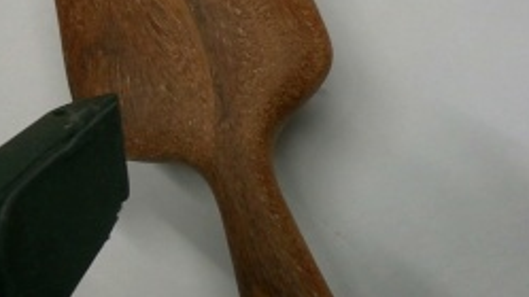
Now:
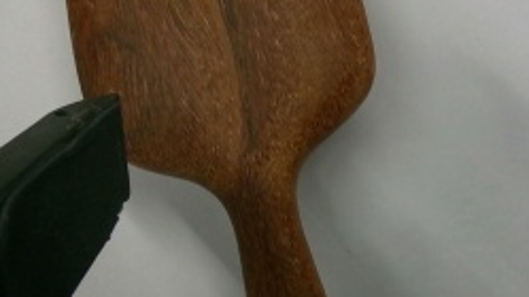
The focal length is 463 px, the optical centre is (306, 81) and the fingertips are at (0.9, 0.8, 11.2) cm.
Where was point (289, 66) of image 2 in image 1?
[253, 47]
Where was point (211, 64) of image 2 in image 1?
[184, 53]
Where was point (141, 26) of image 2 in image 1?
[123, 34]
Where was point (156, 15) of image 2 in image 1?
[135, 24]
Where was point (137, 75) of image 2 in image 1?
[120, 72]
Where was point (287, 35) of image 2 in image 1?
[249, 23]
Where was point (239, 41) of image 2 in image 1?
[207, 32]
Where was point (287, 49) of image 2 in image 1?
[250, 35]
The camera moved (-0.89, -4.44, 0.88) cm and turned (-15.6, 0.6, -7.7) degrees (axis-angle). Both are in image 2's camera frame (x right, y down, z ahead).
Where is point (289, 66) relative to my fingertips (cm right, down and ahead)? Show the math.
Match in image 1: (253, 47)
Lens distortion: small
With the camera's turn undone = (253, 47) rotated by (15.6, -0.6, 7.7) degrees = (259, -93)
Disparity in y = -93 - 66 = -159 px
Pixels from centre = -93 - 81 = -174 px
Depth = (focal length × move down - pixels from centre × move ahead) / disparity = (463 × (-4.44) - (-174) × 0.88) / (-159) = (-2055.72 - (-153.12)) / (-159) = -1902.6 / (-159) = 12.0 cm
Right of the camera = (x - centre x) × depth / focal length = (289 - 306) × 12.0 / 463 = -0.4 cm
Down from the camera = (y - centre y) × depth / focal length = (66 - 81) × 12.0 / 463 = -0.4 cm
Offset = (right, down, depth) - fingertips = (-0.4, -0.4, 12.0) - (0.9, 0.8, 11.2) = (-1.3, -1.2, 0.8) cm
Between the fingers? maybe
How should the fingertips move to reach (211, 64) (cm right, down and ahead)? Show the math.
Match in image 1: (184, 53)
Lens distortion: small
With the camera's turn undone = (184, 53) rotated by (15.6, -0.6, 7.7) degrees = (185, -97)
Disparity in y = -97 - 64 = -161 px
Pixels from centre = -97 - 81 = -178 px
Depth = (focal length × move down - pixels from centre × move ahead) / disparity = (463 × (-4.44) - (-178) × 0.88) / (-161) = (-2055.72 - (-156.64)) / (-161) = -1899.08 / (-161) = 11.8 cm
Right of the camera = (x - centre x) × depth / focal length = (211 - 306) × 11.8 / 463 = -2.4 cm
Down from the camera = (y - centre y) × depth / focal length = (64 - 81) × 11.8 / 463 = -0.4 cm
Offset = (right, down, depth) - fingertips = (-2.4, -0.4, 11.8) - (0.9, 0.8, 11.2) = (-3.3, -1.2, 0.6) cm
Between the fingers? maybe
